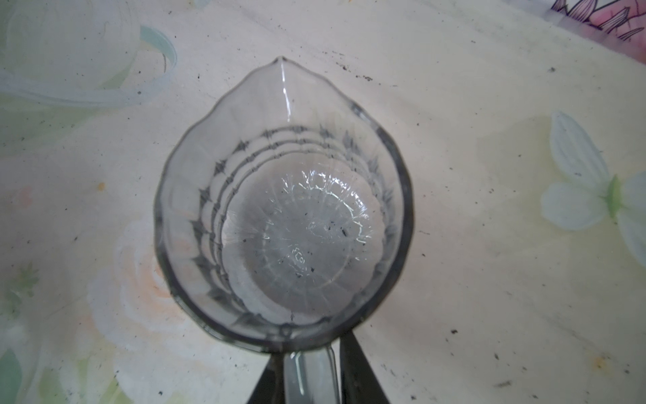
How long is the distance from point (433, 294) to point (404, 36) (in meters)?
0.196

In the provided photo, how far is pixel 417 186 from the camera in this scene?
0.165 meters

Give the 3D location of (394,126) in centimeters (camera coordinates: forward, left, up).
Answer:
(17.6, -6.0, 6.3)

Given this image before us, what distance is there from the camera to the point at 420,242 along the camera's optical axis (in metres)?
0.157

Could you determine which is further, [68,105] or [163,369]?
[68,105]

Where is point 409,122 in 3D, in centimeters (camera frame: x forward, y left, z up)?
(17.6, -7.2, 6.6)

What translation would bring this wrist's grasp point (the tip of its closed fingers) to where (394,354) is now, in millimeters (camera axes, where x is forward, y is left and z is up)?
(49, -50, -33)

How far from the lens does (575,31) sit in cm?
19.7

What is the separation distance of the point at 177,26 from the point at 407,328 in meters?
0.296

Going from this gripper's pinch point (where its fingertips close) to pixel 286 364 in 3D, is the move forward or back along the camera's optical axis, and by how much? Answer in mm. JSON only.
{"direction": "back", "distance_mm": 20}

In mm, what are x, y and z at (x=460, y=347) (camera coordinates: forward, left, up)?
(143, -91, -79)

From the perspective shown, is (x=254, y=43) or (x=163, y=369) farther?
(x=254, y=43)

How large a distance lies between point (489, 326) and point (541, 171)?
0.366ft

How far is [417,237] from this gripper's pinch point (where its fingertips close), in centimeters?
10.1

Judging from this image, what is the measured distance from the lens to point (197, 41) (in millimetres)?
199

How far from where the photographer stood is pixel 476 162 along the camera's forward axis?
0.168 metres

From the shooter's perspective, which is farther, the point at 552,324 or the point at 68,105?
the point at 68,105

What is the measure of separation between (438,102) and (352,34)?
0.092m

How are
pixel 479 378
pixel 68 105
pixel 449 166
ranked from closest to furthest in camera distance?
pixel 479 378 < pixel 449 166 < pixel 68 105

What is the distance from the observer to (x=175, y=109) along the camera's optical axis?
18.5 cm

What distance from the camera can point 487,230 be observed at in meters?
0.157

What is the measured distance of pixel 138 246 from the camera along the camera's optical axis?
0.163 meters

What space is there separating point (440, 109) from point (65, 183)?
297 millimetres

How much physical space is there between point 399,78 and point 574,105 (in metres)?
0.134

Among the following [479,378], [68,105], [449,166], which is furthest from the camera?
[68,105]

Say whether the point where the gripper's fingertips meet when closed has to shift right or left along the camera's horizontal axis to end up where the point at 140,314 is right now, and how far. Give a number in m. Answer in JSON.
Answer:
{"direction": "left", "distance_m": 0.118}

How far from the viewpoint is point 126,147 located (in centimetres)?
18.0
